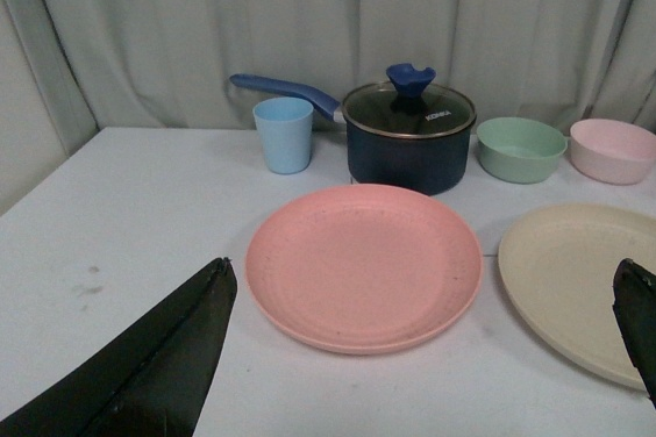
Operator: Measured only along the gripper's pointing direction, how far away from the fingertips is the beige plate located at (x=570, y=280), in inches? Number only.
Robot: 9.9
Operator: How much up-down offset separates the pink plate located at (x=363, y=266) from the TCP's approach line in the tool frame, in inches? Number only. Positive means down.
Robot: 10.0
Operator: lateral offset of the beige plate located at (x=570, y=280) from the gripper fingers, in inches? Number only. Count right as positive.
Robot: 7.2
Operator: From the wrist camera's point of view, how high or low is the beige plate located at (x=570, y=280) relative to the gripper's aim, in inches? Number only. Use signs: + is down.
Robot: 9.8
